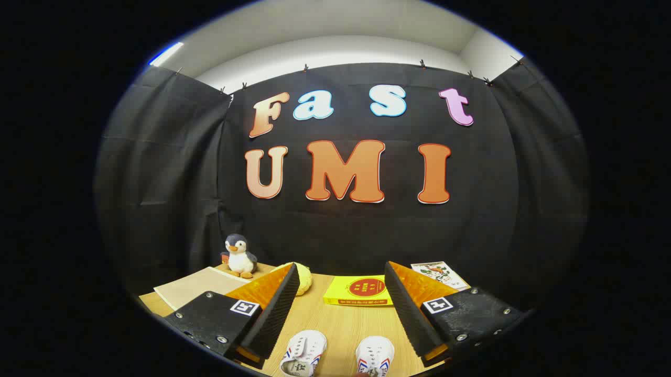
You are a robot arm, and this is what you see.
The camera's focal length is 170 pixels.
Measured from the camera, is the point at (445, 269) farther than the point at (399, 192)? no
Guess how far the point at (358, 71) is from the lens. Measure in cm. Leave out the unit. 75.0
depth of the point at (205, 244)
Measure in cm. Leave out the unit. 80.0
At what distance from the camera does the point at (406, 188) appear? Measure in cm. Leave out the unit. 71.4
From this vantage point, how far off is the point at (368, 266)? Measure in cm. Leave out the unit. 74.6
